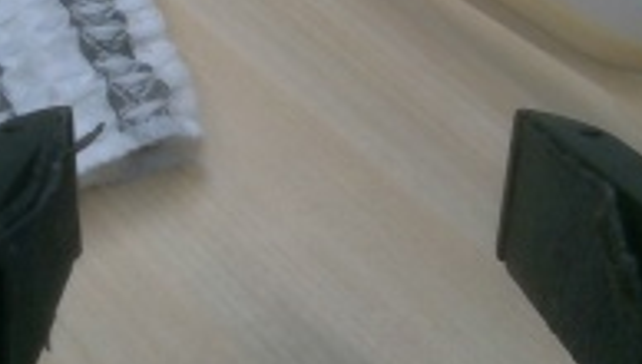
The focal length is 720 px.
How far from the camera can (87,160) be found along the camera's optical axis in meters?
0.148

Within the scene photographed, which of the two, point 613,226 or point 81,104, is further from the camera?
point 81,104

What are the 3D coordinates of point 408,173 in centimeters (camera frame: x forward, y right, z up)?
(17.1, 2.0, 0.2)

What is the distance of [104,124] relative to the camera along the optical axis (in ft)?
0.498

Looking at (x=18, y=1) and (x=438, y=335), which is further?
(x=18, y=1)

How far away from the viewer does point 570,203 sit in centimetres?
9.2

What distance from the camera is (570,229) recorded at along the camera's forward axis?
0.092 m

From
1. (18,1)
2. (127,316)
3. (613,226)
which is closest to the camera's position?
(613,226)

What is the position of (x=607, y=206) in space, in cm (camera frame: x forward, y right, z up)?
(8.5, 3.1, -0.2)

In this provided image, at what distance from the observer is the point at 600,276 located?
3.42 inches

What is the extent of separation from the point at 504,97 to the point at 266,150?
0.203 feet

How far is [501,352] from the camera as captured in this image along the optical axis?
0.154 metres

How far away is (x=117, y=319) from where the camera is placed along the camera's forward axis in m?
0.147

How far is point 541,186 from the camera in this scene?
98mm

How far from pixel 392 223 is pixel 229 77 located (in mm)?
54

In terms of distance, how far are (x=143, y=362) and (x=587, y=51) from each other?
0.135 m

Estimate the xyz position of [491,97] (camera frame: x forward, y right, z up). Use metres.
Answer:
(0.185, 0.042, 0.021)

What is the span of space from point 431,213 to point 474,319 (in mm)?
25

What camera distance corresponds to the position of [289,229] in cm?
16.1

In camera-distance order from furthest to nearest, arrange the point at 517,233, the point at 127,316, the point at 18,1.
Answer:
the point at 18,1, the point at 127,316, the point at 517,233

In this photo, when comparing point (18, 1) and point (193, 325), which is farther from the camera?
point (18, 1)

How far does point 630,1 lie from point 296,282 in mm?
103

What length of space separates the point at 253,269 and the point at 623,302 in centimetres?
8.6
